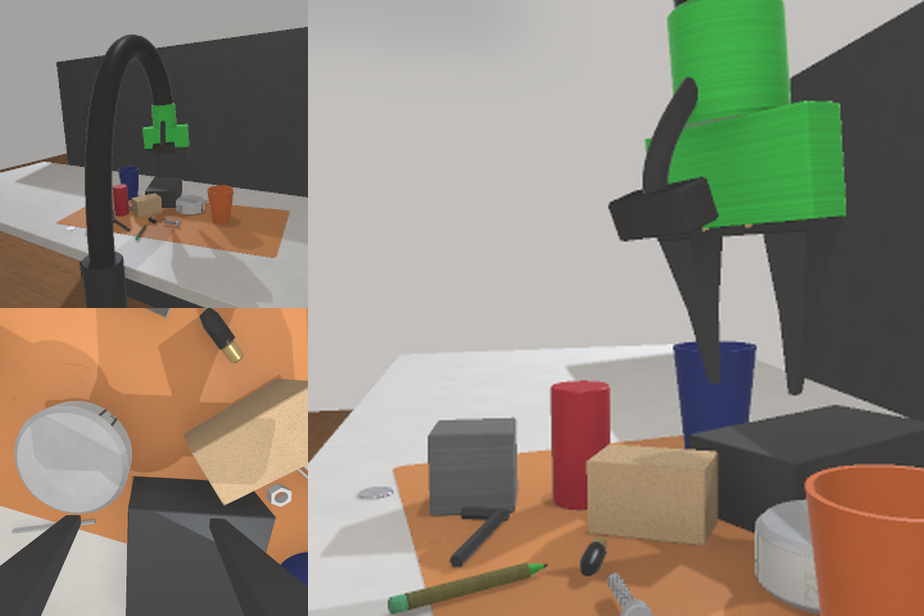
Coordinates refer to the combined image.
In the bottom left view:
To get the tool pointing straight at the can located at x=74, y=457, which way do I go and by how much? Roughly is fine. Answer: left by 5 cm / up by 1 cm
How far does the hand need to go straight ahead to be even with the box located at x=185, y=547? Roughly is fine. Answer: 5 cm
In this image, is the nut located at x=282, y=498 less than 12 cm from the tips of the fingers? Answer yes or no. Answer: no
